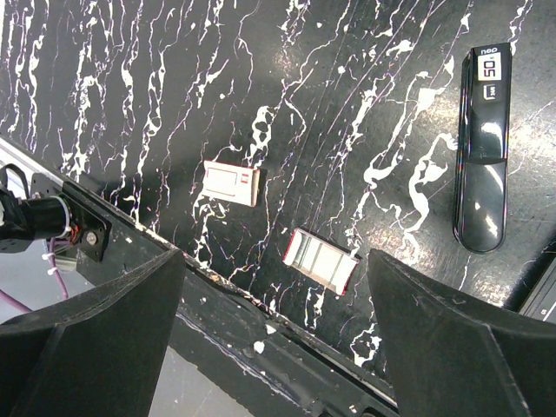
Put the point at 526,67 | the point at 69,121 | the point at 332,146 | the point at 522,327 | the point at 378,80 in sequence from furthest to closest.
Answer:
the point at 69,121, the point at 332,146, the point at 378,80, the point at 526,67, the point at 522,327

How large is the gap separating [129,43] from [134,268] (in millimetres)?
303

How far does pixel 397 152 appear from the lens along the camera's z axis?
0.299 m

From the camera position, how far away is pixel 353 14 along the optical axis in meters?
0.303

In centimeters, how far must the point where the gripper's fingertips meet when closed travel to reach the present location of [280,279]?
22.8

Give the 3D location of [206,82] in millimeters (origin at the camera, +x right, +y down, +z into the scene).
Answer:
(-82, -147, 386)

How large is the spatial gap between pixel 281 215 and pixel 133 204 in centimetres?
22.8

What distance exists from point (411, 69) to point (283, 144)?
135 mm

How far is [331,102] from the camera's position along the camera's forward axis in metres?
0.322

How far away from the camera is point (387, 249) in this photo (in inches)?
12.33

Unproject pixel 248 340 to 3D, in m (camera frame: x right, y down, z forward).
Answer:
(-0.036, 0.153, 0.405)

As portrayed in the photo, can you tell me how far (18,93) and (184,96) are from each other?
1.215 ft

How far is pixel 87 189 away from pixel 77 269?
13.7cm

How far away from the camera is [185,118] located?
406 millimetres

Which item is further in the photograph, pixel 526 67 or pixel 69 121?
pixel 69 121

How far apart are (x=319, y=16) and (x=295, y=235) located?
21.0 centimetres

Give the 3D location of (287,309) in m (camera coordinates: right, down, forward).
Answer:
(0.010, 0.106, 0.370)

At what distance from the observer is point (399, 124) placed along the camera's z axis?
0.296 meters

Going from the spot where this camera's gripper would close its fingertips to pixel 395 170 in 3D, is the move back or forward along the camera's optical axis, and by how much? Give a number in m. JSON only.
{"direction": "forward", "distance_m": 0.153}

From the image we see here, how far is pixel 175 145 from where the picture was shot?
418 millimetres

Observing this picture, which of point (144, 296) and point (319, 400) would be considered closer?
point (144, 296)

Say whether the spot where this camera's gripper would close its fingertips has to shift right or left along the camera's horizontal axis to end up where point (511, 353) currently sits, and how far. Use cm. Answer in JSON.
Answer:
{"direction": "right", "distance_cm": 4.1}

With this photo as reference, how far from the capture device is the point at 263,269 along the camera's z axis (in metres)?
0.379

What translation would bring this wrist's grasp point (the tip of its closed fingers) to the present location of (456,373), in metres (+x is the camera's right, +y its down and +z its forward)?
(0.041, 0.016, -0.074)

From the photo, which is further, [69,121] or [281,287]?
[69,121]

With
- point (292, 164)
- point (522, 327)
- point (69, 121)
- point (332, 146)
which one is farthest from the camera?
point (69, 121)

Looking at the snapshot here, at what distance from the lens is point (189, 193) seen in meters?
0.417
